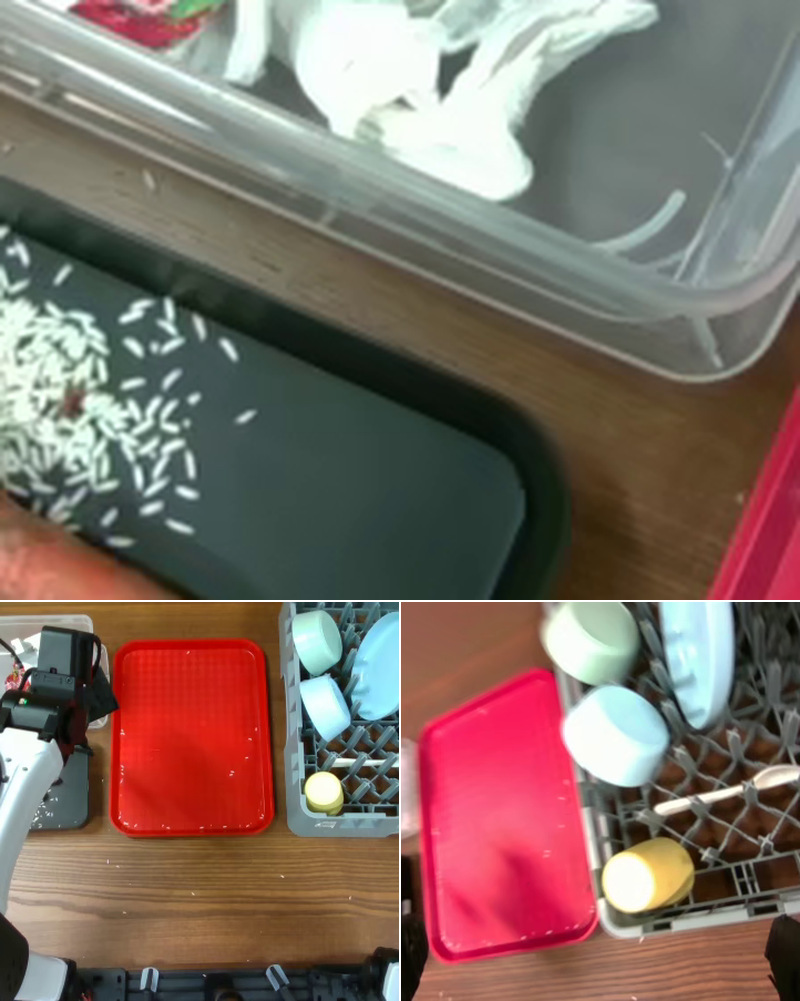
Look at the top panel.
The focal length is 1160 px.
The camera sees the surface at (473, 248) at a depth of 293mm.
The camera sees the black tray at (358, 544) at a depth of 293mm.
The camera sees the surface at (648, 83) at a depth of 298mm.
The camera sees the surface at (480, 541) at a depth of 290mm.
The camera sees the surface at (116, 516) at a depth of 300mm.
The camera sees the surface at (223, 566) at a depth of 296mm.
